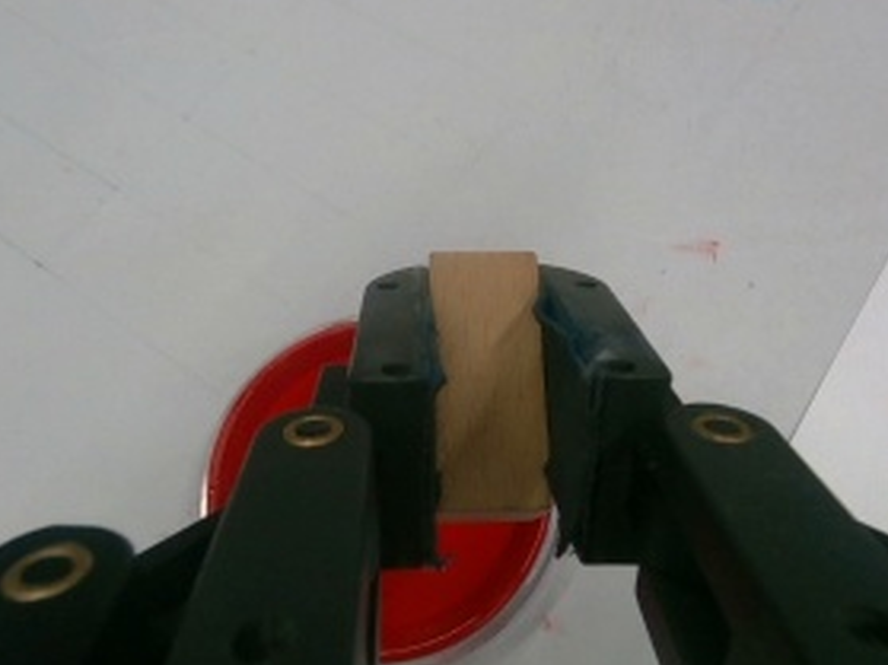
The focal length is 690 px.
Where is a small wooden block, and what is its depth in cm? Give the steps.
Position in the image: (485, 373)
Endpoints: (481, 253), (497, 520)
Apparent size = √((497 - 481)² + (520 - 253)²) = 267 px
Real size ≈ 4.0 cm
Distance = focal length · real size / apparent size = 690 · 4.0 / 267 = 10.3 cm
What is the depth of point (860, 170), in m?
0.184
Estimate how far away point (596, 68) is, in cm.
20.1
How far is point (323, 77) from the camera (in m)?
0.206
